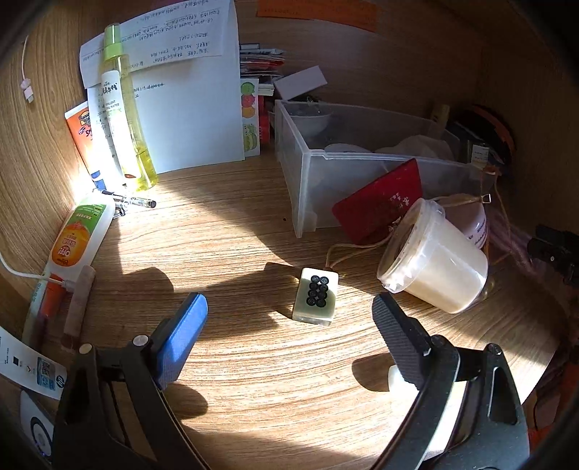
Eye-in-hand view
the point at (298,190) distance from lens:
0.162 metres
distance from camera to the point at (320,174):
0.145 metres
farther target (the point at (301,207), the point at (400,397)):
the point at (301,207)
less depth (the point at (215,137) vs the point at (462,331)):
the point at (462,331)
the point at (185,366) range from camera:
0.108 metres
